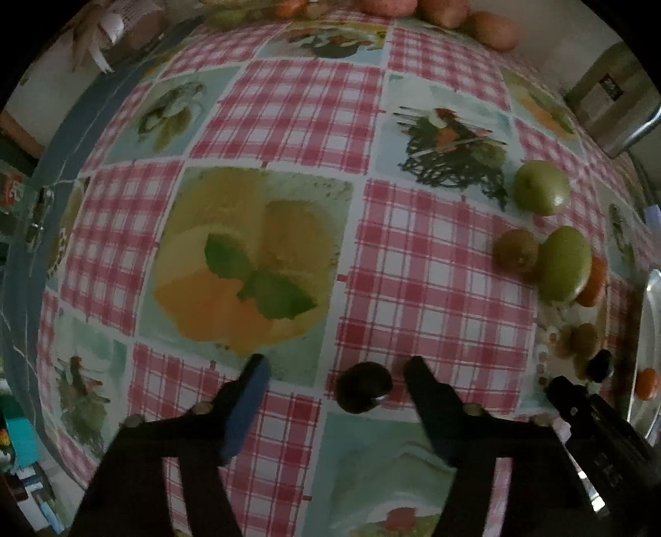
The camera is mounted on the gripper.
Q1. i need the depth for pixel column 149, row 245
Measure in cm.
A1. 13.1 cm

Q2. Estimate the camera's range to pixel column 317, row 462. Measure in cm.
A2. 11.4 cm

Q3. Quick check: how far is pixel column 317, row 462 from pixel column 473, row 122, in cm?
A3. 25.8 cm

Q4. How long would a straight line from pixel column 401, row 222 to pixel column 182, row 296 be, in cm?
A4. 13.1 cm

